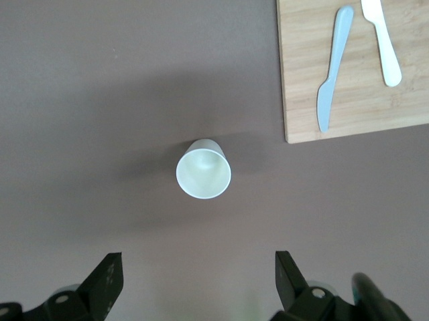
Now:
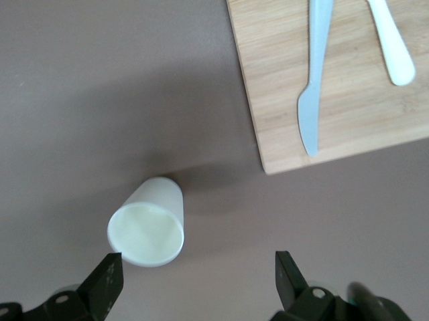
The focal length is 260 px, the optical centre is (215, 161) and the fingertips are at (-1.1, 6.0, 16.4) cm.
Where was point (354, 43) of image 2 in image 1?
[362, 53]
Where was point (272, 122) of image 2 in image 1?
[298, 104]
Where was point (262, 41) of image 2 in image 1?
[299, 45]
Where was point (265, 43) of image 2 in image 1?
[301, 46]
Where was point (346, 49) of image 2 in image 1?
[356, 57]
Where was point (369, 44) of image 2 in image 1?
[372, 55]
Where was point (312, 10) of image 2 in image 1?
[336, 27]
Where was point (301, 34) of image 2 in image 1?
[327, 42]
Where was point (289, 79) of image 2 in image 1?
[314, 74]
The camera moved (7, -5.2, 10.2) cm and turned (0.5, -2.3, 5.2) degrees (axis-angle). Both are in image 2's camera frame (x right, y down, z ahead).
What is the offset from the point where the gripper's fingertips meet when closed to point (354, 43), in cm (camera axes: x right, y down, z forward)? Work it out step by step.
Match in image 1: (362, 53)
Lens distortion: small
Corrected for the turn = (362, 53) rotated by (-0.5, 2.3, -5.2) degrees = (365, 40)
Shift in x = 365 − 354 = 11 px
Pixels from centre = 365 − 215 = 150 px
Depth = (focal length × move right − pixels from centre × move ahead) / shift = (260 × 7 − 150 × 10.2) / 11 = (1820 − 1530) / 11 = 290 / 11 = 26.4 cm
Right of the camera ≈ 14.3 cm
Down from the camera ≈ -12.2 cm
From the fingertips = (right, down, depth) − fingertips = (14.3, -12.2, 26.4) − (-1.1, 6.0, 16.4) = (15.4, -18.2, 10.0) cm
Is that point where the fingertips would close? no
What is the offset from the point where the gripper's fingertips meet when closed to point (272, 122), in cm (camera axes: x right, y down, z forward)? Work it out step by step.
Match in image 1: (298, 104)
Lens distortion: small
Corrected for the turn = (298, 104) rotated by (-0.5, 2.3, -5.2) degrees = (304, 98)
Shift in x = 304 − 272 = 32 px
Pixels from centre = 304 − 215 = 89 px
Depth = (focal length × move right − pixels from centre × move ahead) / shift = (260 × 7 − 89 × 10.2) / 32 = (1820 − 907.8) / 32 = 912.2 / 32 = 28.5 cm
Right of the camera = (x − centre x) × depth / focal length = (272 − 215) × 28.5 / 260 = 6.2 cm
Down from the camera = (y − centre y) × depth / focal length = (122 − 161) × 28.5 / 260 = -4.3 cm
From the fingertips = (right, down, depth) − fingertips = (6.2, -4.3, 28.5) − (-1.1, 6.0, 16.4) = (7.3, -10.3, 12.1) cm
Is that point where the fingertips would close? no
